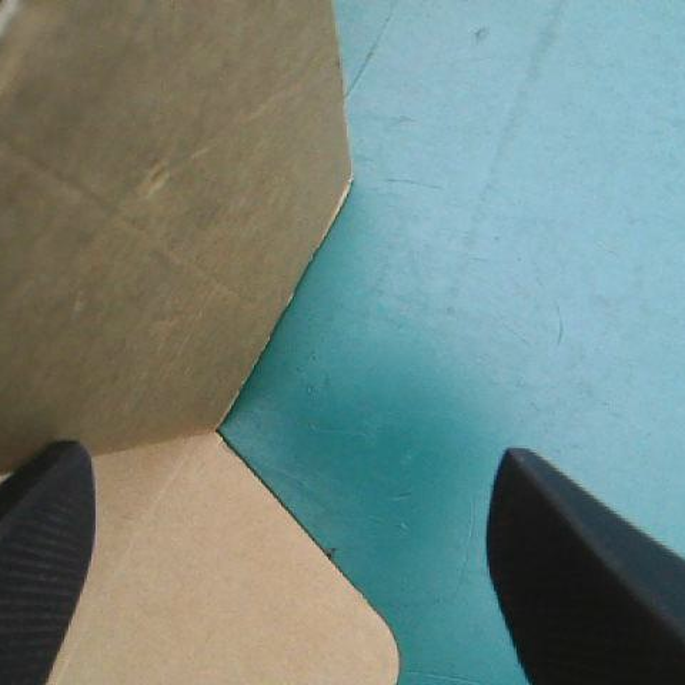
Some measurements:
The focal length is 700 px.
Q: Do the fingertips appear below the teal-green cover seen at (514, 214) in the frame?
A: Yes.
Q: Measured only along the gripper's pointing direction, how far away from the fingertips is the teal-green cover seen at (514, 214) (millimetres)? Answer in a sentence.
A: The approach-axis offset between the TCP and the teal-green cover seen at (514, 214) is 128 mm.
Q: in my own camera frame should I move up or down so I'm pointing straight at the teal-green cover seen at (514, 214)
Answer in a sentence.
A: Seen from the hand camera, aiming at the teal-green cover seen at (514, 214) calls for a shift up.
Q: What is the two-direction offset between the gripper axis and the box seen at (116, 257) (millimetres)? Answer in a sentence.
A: Aiming the tool tip at the box seen at (116, 257) without moving forward requires 26 mm to the left and 44 mm up.
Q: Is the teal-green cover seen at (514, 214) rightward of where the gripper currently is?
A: Yes
